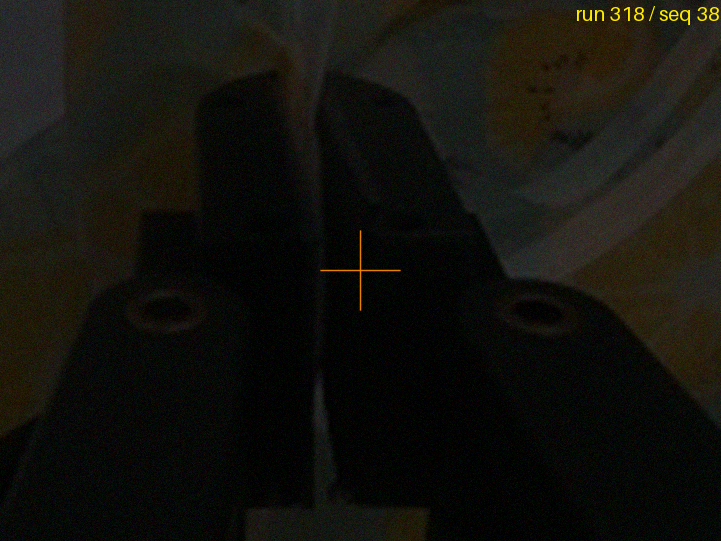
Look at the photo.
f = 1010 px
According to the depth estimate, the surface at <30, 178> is 16.3 cm from the camera.
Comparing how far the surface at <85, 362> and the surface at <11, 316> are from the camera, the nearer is the surface at <85, 362>.
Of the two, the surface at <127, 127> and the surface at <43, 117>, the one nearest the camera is the surface at <127, 127>.
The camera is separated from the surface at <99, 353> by 7.1 cm.
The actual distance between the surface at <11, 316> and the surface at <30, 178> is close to 2.4 cm.
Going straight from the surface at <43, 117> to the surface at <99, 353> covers 19.4 cm.
